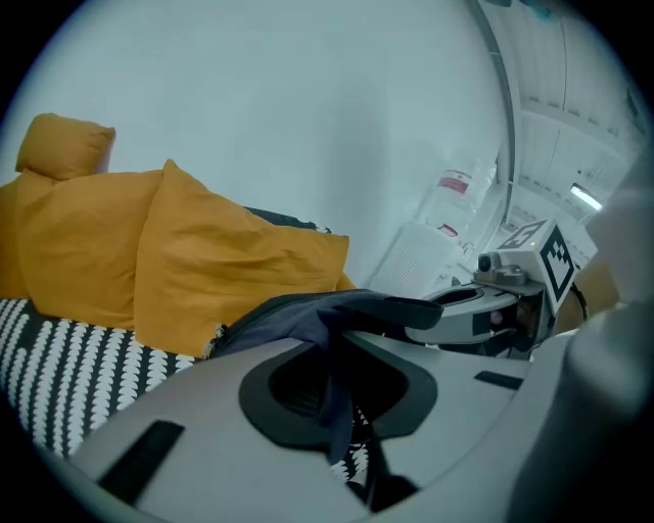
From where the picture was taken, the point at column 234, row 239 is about 256 millimeters away.
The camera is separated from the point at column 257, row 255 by 288 millimeters.
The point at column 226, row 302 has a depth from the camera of 258 millimeters.
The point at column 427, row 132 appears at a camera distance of 551 millimeters.
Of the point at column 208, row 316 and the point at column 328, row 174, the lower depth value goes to the point at column 208, row 316.
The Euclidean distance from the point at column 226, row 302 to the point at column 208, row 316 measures 43 millimeters.
